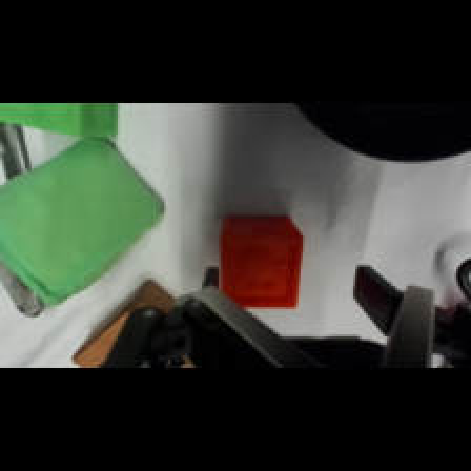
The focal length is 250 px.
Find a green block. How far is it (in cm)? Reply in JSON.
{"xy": [64, 223], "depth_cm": 16.7}
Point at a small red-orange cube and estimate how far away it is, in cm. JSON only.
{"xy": [261, 257], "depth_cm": 17.7}
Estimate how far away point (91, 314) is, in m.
0.247
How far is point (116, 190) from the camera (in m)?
0.185
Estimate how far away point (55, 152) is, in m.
0.201
